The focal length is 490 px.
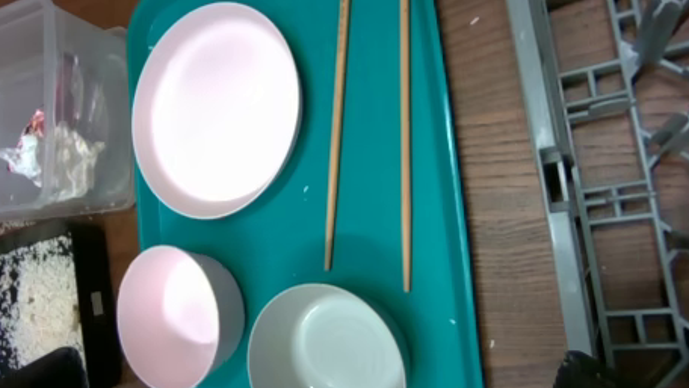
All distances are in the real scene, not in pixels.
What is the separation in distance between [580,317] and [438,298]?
135mm

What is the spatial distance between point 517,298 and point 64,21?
1.380 ft

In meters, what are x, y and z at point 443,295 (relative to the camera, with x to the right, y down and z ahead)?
(0.067, 0.069, 0.340)

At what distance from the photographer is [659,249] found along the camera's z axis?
27.7cm

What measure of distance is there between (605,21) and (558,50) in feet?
0.096

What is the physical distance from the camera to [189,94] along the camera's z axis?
0.444 m

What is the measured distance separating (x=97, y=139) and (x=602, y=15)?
40.8 cm

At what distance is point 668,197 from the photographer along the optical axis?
0.943ft

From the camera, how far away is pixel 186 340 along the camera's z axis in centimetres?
41.7

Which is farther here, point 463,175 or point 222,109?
point 222,109

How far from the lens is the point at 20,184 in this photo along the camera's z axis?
0.559 metres

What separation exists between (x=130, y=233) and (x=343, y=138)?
0.826ft

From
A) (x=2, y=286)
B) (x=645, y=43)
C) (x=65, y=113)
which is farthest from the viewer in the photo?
(x=2, y=286)

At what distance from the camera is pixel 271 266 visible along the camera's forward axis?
0.403 meters

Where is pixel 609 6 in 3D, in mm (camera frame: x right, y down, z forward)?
(153, -109, 292)

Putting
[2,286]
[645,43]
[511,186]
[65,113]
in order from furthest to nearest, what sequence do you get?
[2,286] → [65,113] → [511,186] → [645,43]

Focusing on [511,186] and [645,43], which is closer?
[645,43]

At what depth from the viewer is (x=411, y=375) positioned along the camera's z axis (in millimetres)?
347

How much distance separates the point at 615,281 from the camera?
29.4cm

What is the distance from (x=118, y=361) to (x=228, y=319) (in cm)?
17.9

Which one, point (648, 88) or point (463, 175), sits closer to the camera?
point (648, 88)

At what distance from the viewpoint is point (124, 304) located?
1.362 feet

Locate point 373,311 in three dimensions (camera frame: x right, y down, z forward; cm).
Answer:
(1.9, 7.9, 32.9)
